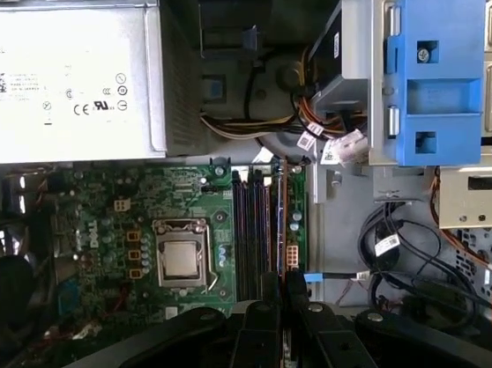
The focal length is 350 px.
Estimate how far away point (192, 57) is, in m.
0.282
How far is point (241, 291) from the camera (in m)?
0.333
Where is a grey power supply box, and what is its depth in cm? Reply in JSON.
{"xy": [85, 80], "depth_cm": 17.8}
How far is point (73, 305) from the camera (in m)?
0.335
